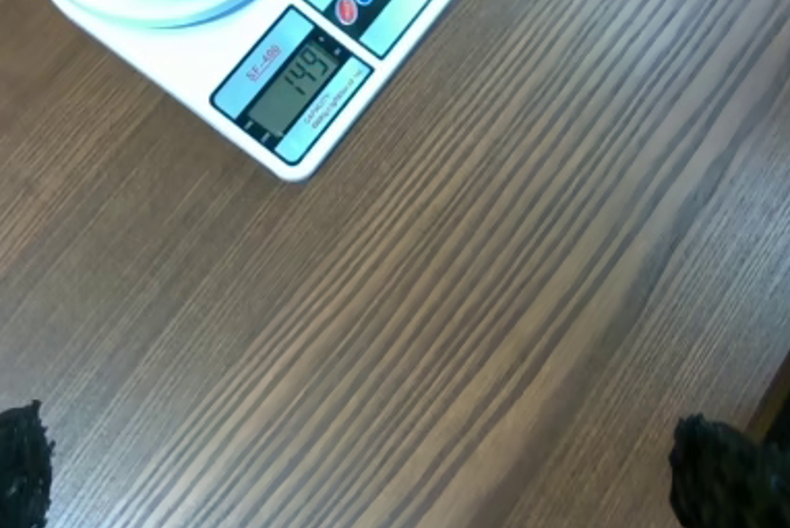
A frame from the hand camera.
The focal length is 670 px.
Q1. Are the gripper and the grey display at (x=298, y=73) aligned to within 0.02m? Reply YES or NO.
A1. NO.

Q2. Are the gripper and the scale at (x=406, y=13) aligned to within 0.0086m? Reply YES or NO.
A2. NO.

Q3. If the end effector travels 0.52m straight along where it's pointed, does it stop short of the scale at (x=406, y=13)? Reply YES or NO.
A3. NO.

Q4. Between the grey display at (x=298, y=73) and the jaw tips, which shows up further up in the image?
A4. The grey display at (x=298, y=73).

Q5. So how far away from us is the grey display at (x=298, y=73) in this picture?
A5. ~0.338m.

